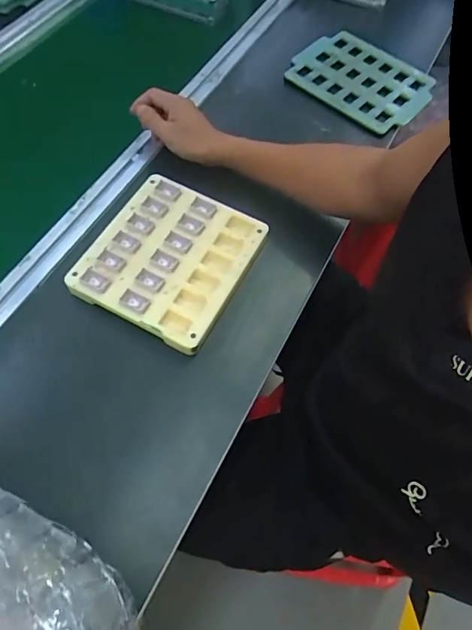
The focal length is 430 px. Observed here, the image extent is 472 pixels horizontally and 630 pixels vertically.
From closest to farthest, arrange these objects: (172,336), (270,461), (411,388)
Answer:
(411,388)
(172,336)
(270,461)

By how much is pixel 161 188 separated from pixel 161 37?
532 mm

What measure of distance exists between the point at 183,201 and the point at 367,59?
47.8 centimetres

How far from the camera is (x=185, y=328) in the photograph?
0.494m

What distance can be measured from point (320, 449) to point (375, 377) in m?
0.182

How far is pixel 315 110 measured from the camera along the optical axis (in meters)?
0.708

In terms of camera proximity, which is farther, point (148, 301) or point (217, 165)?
point (217, 165)

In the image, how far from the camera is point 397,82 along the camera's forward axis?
73.8cm

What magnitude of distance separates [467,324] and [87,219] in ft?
1.598

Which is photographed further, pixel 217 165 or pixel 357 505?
pixel 217 165

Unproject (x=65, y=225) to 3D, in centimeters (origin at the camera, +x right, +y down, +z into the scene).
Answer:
(-22.6, -11.9, 57.2)

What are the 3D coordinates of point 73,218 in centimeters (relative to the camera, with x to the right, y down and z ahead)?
(-21.8, -12.9, 57.7)

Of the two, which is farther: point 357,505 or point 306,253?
point 306,253

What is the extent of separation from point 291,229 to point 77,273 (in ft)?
0.913

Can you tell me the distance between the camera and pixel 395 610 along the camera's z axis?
1039 mm

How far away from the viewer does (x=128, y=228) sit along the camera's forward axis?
1.778 ft

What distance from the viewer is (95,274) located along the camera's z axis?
0.512 m

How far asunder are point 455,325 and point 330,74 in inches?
25.20

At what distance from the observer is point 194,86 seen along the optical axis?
70.5cm

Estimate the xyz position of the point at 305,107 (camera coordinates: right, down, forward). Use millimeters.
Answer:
(115, -344, 712)

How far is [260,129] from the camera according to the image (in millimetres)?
694

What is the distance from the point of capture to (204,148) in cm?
57.7

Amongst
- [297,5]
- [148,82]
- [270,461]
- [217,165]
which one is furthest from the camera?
[148,82]
